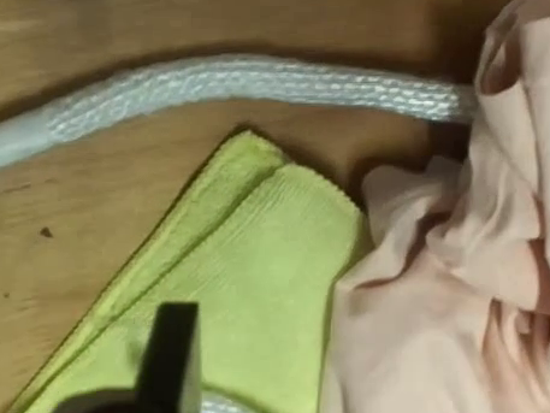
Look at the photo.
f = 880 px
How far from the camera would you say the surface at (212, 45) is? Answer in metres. ~0.288 m.
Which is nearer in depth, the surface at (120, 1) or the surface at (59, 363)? The surface at (120, 1).
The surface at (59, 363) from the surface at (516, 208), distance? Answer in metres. ~0.172 m.
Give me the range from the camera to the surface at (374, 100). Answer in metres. ~0.305 m.
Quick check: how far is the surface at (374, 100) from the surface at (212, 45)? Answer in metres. ~0.060 m.
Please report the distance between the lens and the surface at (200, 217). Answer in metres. ~0.305 m.
